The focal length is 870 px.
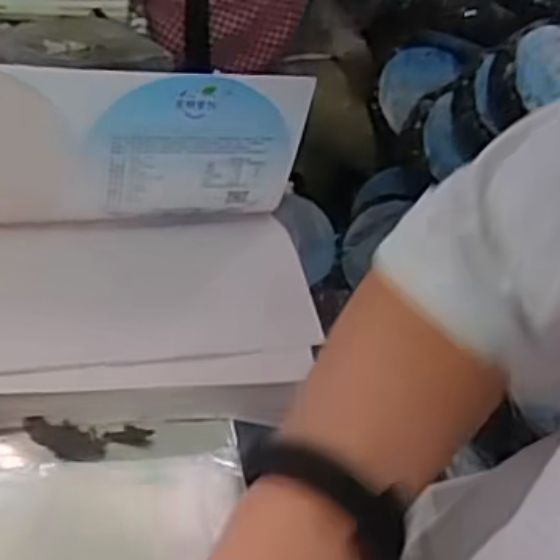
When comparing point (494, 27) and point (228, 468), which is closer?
point (228, 468)

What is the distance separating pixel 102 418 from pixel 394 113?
781mm

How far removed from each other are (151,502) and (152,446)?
50 millimetres

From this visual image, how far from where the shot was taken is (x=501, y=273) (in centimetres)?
37.4

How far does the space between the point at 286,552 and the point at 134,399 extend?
26.6 cm

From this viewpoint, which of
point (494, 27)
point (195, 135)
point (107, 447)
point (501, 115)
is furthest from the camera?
point (494, 27)

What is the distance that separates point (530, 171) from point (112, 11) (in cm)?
72.5

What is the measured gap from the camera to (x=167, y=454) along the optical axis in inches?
23.13

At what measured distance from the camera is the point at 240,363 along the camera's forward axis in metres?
0.617

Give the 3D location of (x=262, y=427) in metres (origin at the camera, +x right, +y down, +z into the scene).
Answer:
(-0.012, 0.102, 0.608)

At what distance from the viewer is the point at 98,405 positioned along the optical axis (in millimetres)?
582

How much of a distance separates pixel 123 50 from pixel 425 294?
0.550 m

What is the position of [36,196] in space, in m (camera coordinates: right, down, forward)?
(-0.187, -0.064, 0.659)

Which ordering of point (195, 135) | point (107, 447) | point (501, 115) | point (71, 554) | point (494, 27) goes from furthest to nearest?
point (494, 27) > point (501, 115) > point (195, 135) > point (107, 447) > point (71, 554)

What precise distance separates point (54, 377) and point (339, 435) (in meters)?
0.268

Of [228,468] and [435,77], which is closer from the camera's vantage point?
[228,468]

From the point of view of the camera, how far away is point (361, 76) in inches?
49.04

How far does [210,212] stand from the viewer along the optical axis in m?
0.715

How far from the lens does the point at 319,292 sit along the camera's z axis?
1226 mm

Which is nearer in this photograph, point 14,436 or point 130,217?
point 14,436

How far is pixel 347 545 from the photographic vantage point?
0.350 metres

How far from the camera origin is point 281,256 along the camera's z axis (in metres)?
0.707

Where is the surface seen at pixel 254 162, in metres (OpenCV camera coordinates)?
(-0.020, -0.090, 0.671)
